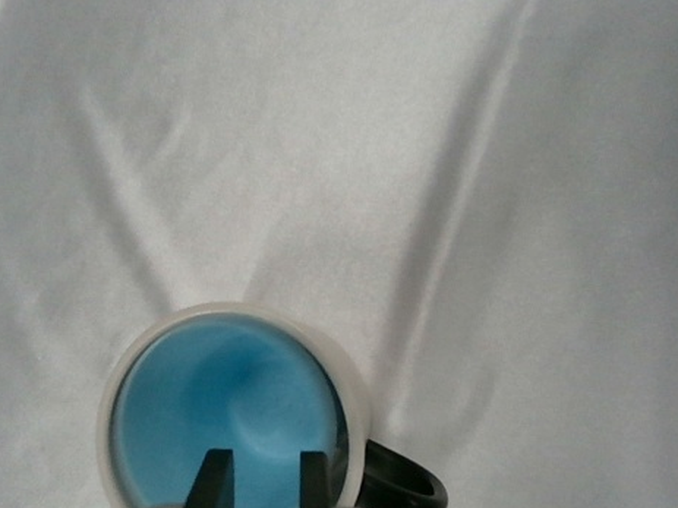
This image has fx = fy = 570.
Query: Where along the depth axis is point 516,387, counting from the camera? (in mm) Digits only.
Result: 257
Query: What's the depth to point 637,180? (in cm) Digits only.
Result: 26.3
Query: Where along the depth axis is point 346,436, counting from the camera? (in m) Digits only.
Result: 0.180
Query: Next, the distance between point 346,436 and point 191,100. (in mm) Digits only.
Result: 201
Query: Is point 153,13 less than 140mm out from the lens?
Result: No.
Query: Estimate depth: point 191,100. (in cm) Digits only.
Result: 29.9
